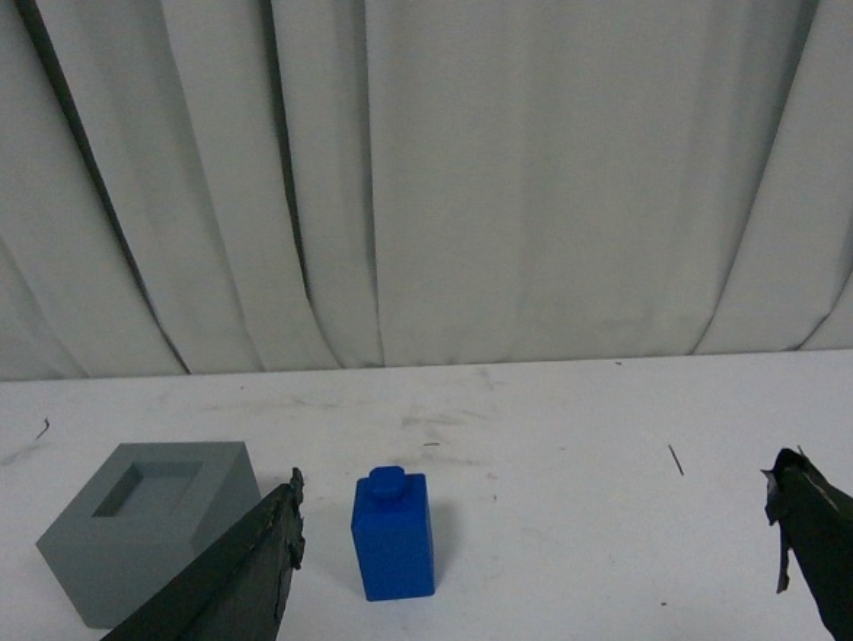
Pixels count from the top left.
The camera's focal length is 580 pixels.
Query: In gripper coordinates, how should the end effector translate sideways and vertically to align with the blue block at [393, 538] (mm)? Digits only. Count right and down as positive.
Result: (-53, 200)
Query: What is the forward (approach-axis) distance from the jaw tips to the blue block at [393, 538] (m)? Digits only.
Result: 0.171
